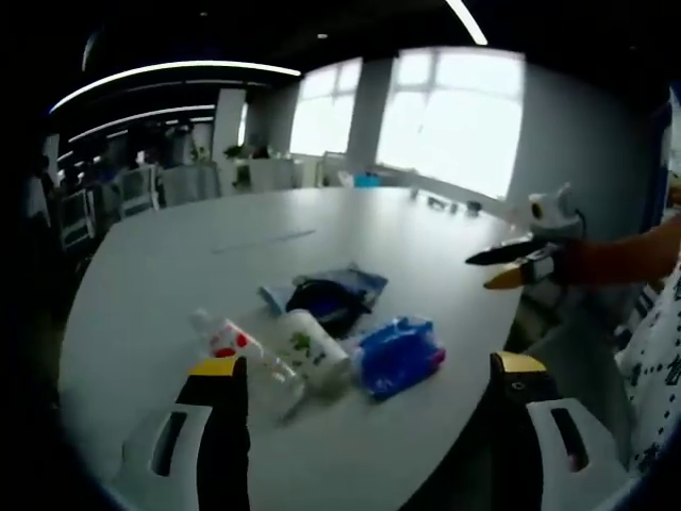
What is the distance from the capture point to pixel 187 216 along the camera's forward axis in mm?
646

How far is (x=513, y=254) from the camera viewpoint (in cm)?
28.6

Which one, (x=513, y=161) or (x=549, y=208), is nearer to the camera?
(x=549, y=208)

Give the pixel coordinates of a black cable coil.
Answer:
(325, 297)

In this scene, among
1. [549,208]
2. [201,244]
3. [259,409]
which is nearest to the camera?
[259,409]

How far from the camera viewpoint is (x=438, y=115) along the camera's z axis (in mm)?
2090

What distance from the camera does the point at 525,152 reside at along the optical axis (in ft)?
5.181

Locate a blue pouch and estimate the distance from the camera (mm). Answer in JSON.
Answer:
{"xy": [351, 280], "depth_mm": 436}

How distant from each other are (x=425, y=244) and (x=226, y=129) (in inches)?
220.61

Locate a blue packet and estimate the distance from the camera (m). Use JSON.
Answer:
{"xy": [397, 355], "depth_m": 0.279}

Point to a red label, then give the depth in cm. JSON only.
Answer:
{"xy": [236, 346], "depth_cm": 19.9}

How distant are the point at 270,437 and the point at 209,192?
1.569 metres

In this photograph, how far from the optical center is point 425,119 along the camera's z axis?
7.284 feet

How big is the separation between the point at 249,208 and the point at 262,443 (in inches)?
32.69

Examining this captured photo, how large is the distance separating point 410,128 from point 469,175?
95.2 cm

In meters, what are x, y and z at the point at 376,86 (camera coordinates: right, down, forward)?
(0.205, -2.465, 2.460)

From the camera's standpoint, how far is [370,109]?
2.632 m

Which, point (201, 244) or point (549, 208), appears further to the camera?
point (201, 244)

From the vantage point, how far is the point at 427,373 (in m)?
0.269

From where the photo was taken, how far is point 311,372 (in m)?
0.209

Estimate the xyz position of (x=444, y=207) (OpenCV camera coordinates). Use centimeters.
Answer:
(55.9, -37.5, 142.4)
